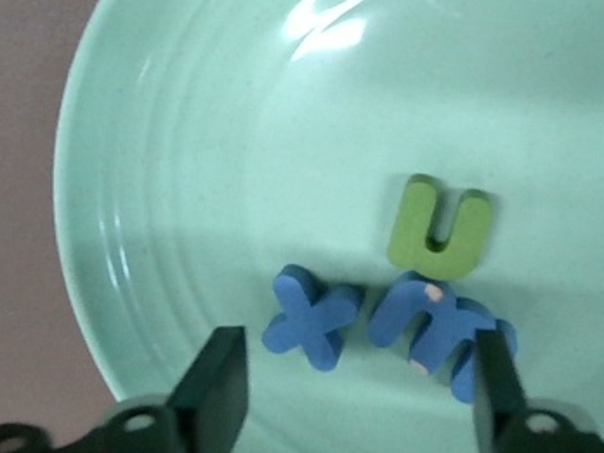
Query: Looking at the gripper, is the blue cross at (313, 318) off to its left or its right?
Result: left
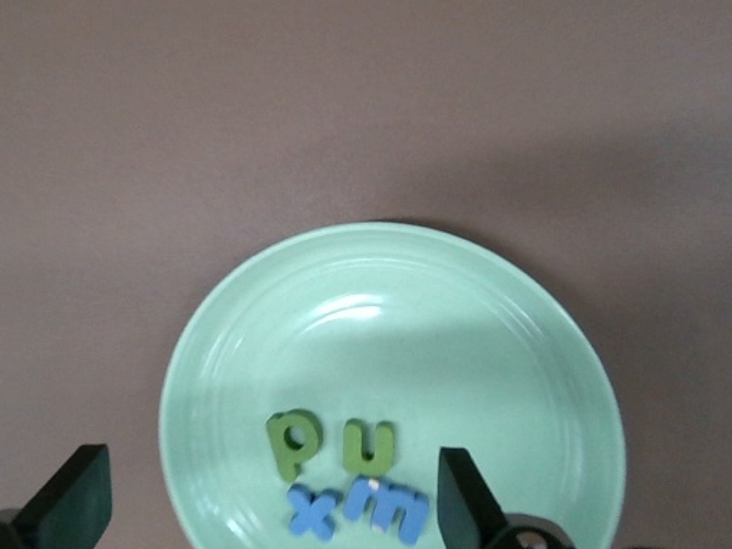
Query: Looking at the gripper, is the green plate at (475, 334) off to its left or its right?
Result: right
